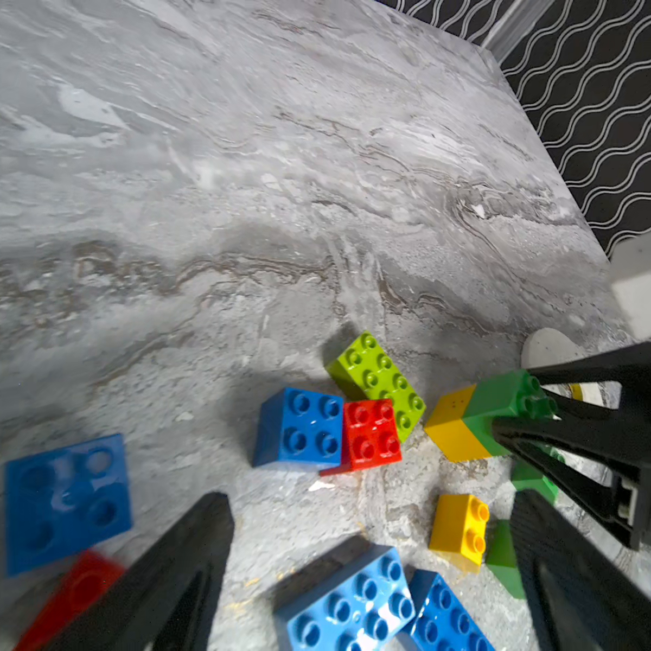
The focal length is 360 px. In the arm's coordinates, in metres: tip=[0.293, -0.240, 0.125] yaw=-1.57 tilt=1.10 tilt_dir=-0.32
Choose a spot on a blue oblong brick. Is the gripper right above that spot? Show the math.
Blue oblong brick: at (346, 603)
Spot straight below the gripper: (250, 527)
Error right in the picture ≈ 0.044 m
Error up in the picture ≈ -0.029 m
Picture right, in the arm's axes = (cos(yaw), sin(yaw)) = (cos(-1.57), sin(-1.57)) = (0.001, -1.000)
Picture up, in the arm's axes = (-sin(yaw), cos(yaw)) = (1.000, 0.001)
Move = error right * picture right + error up * picture up = 0.044 * (0.001, -1.000) + (-0.029) * (1.000, 0.001) = (-0.029, -0.044) m
Target = tip + move = (0.293, -0.240) + (-0.029, -0.044) = (0.264, -0.284) m
Distance to move = sqrt((-0.029)^2 + (-0.044)^2) = 0.053 m
Lined up (within 0.02 m)? 0.053 >= 0.02, so no
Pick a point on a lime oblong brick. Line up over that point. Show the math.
Lime oblong brick: at (379, 382)
Spot straight below the gripper: (250, 527)
Error right in the picture ≈ 0.060 m
Error up in the picture ≈ 0.074 m
Picture right, in the arm's axes = (cos(yaw), sin(yaw)) = (cos(-1.57), sin(-1.57)) = (0.001, -1.000)
Picture up, in the arm's axes = (-sin(yaw), cos(yaw)) = (1.000, 0.001)
Move = error right * picture right + error up * picture up = 0.060 * (0.001, -1.000) + 0.074 * (1.000, 0.001) = (0.074, -0.060) m
Target = tip + move = (0.293, -0.240) + (0.074, -0.060) = (0.367, -0.300) m
Distance to move = sqrt(0.074^2 + (-0.060)^2) = 0.095 m
Lined up before the move (within 0.02 m)? 0.095 >= 0.02, so no
